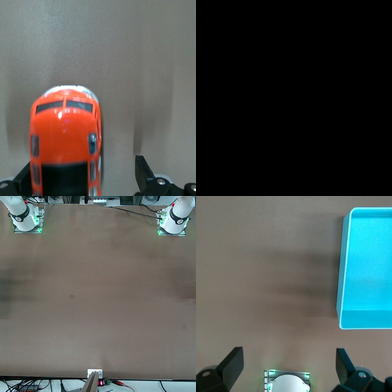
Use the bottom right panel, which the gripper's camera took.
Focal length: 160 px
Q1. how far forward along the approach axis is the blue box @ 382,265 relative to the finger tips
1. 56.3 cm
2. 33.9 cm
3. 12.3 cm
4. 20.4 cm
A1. 2. 33.9 cm

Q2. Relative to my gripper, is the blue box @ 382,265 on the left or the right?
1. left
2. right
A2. 2. right

